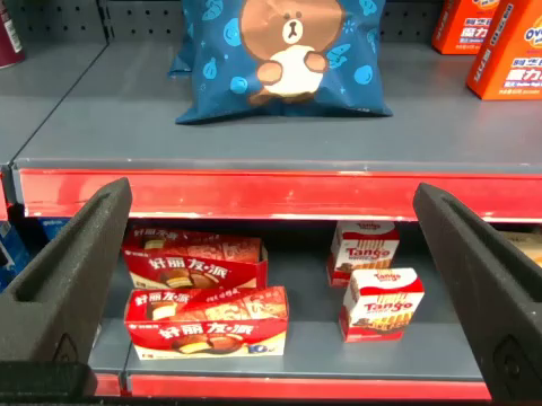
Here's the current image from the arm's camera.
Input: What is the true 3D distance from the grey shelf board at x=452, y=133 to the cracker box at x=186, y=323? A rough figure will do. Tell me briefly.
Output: Roughly 42cm in a straight line.
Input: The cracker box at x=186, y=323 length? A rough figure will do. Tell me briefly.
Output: About 24cm, I think.
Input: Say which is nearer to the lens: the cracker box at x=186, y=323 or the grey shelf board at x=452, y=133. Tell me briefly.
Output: The grey shelf board is nearer.
